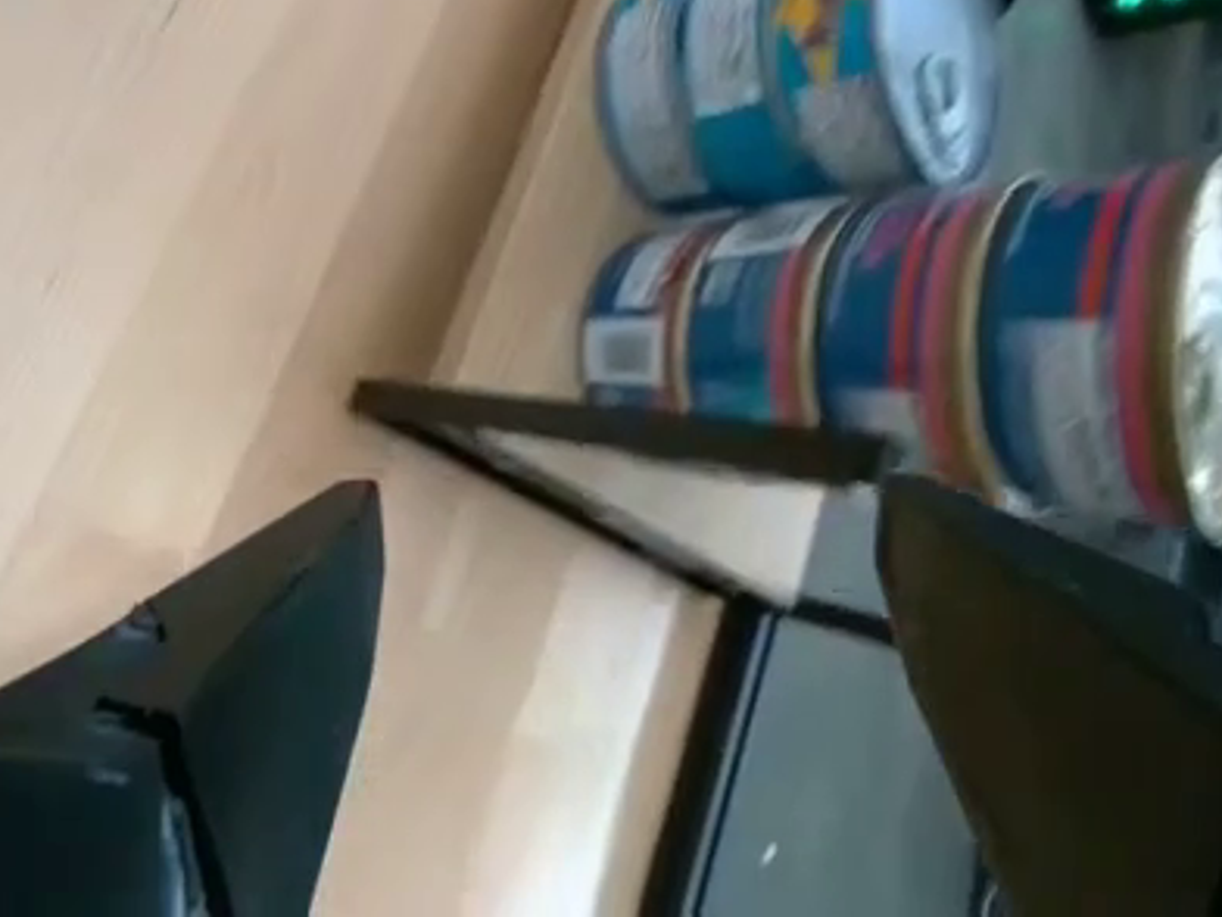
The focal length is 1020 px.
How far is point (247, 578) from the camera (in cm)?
8.2
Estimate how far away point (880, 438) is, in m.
0.186
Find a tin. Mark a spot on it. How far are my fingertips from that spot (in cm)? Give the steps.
Where the fingertips would meet: at (630, 528), depth ~ 10.9 cm
Tin: at (1133, 266), depth ~ 20.5 cm
Forward = object depth - fingertip depth = 20.5 - 10.9 = 9.6 cm
Right of the fingertips ~ 11.1 cm
Down from the fingertips ~ -3.6 cm
Straight-line distance = sqrt(forward**2 + right**2 + down**2) = sqrt(9.6**2 + 11.1**2 + (-3.6)**2) = 15.1 cm
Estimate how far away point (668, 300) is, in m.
0.290
